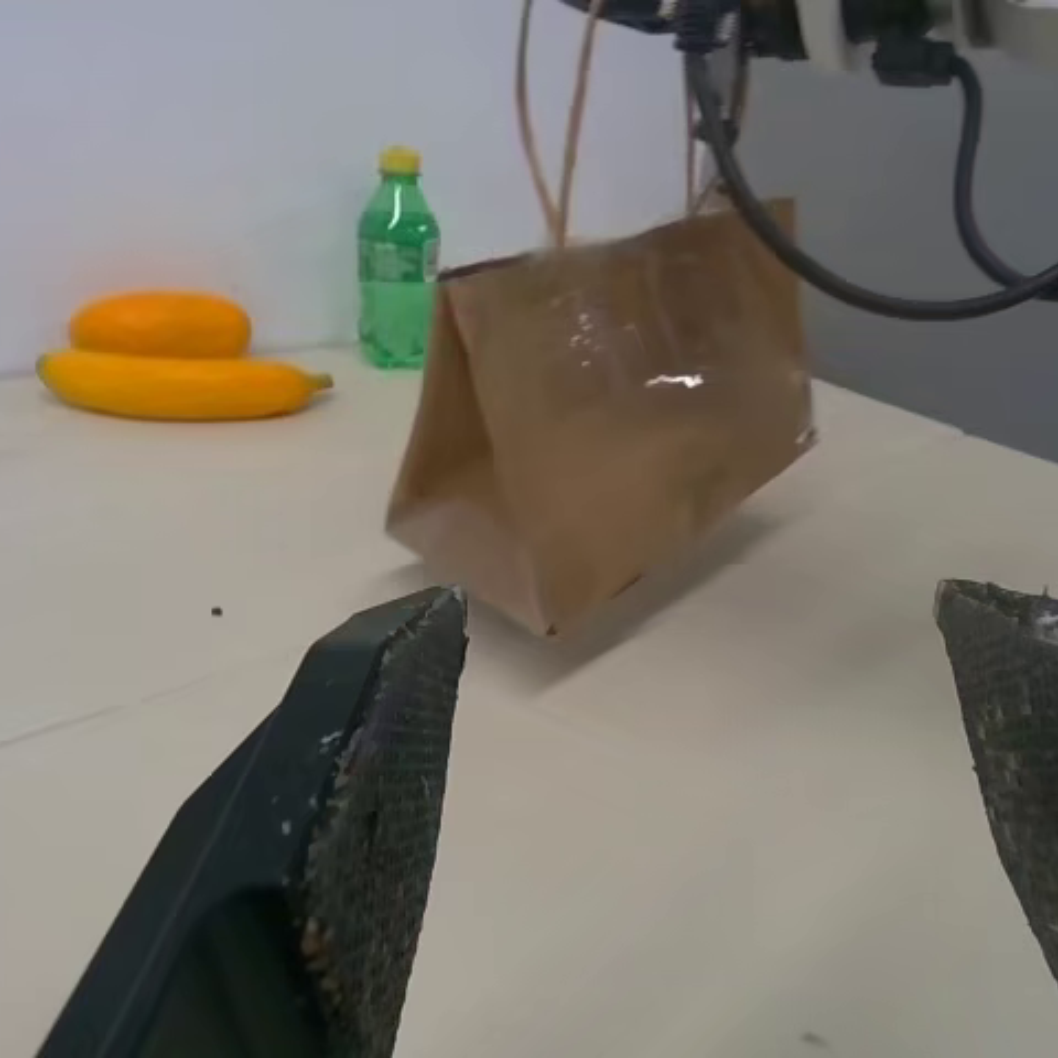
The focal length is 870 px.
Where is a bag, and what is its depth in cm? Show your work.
Pixel: (602, 419)
Edge pixels: (556, 251), (633, 584)
Size in the image = sqrt((633 - 556)^2 + (584 - 251)^2) = 342 px
True size: about 12.7 cm
Distance from the camera = focal length * true size / size in the image = 870 * 12.7 / 342 = 32.3 cm
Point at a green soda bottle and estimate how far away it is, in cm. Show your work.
Pixel: (393, 256)
Edge pixels: (398, 148), (398, 366)
Size in the image = 366 - 148 = 218 px
True size: about 16.4 cm
Distance from the camera = focal length * true size / size in the image = 870 * 16.4 / 218 = 65.4 cm
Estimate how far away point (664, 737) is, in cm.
30.8
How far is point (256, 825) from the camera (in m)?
0.060
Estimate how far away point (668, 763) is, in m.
0.294
